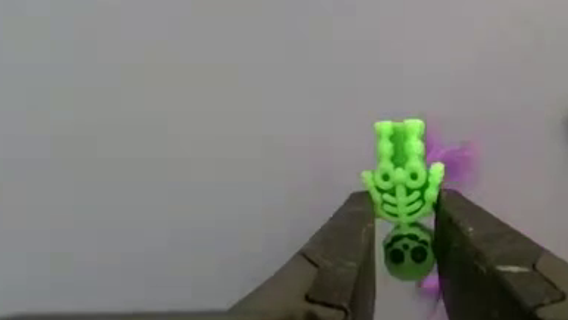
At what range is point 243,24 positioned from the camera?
17.5 cm

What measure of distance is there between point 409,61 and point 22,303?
14.3 centimetres

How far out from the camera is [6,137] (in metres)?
0.16

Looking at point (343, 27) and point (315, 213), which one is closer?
point (315, 213)

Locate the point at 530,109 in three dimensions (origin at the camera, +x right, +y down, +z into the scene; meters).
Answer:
(0.094, -0.019, 0.171)

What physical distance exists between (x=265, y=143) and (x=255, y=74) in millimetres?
26

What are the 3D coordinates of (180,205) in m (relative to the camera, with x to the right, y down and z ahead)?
(-0.031, 0.014, 0.152)

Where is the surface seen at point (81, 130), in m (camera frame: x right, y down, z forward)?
(-0.062, -0.009, 0.159)

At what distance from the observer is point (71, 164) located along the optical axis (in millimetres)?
155

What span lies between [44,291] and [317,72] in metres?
0.10

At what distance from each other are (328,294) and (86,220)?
0.350ft

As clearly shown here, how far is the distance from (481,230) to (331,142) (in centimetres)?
8.7

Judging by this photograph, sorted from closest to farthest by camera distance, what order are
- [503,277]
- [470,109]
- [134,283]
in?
[503,277] < [134,283] < [470,109]

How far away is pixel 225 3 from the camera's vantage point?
0.584 feet

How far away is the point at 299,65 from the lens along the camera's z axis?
0.561 feet

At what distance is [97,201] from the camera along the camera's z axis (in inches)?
5.96

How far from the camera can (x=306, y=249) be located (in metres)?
0.08

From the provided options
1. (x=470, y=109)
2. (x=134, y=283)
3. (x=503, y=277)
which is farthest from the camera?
(x=470, y=109)

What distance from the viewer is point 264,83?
16.8cm

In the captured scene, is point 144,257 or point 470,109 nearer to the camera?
point 144,257

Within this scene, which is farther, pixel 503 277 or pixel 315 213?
pixel 315 213

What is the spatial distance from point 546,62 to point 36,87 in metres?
0.18

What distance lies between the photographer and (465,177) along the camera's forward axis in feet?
0.53
